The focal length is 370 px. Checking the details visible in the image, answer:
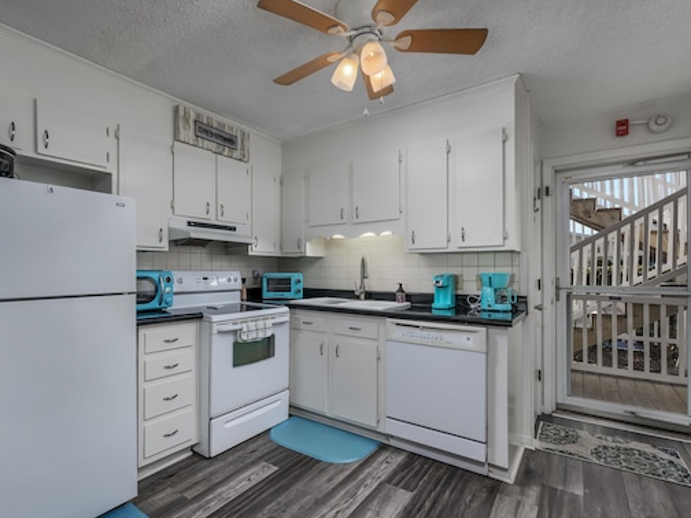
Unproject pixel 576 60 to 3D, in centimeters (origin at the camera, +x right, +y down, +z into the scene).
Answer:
(137, -119, 238)

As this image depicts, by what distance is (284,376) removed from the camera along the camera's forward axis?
2.88 meters

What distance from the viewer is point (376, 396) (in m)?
2.62

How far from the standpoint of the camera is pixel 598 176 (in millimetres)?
3312

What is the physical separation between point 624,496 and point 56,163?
371cm

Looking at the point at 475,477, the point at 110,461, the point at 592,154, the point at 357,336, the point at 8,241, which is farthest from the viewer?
the point at 592,154

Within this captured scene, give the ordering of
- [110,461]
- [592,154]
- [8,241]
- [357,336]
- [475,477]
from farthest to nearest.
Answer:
[592,154] > [357,336] > [475,477] > [110,461] > [8,241]

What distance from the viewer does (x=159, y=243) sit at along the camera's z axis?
257 cm

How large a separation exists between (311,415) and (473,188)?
2.12 metres

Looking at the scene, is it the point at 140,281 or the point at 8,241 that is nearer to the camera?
the point at 8,241

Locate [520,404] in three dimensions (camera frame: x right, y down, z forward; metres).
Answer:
(1.18, 1.00, 2.61)

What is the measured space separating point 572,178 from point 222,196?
9.86ft

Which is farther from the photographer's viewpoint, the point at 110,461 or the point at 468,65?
the point at 468,65

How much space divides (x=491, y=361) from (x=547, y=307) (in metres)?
1.32

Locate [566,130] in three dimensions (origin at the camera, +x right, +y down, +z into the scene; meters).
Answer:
(1.84, -1.07, 3.31)

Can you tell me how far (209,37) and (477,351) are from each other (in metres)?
2.35

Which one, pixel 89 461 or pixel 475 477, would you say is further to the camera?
pixel 475 477

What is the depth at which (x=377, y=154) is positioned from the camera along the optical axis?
310 cm

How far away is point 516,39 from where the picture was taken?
7.01 ft

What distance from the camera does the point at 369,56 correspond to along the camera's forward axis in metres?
1.74

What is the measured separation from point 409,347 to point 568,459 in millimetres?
1241

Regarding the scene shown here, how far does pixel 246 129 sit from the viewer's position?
3288 millimetres

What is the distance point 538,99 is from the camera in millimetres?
2903
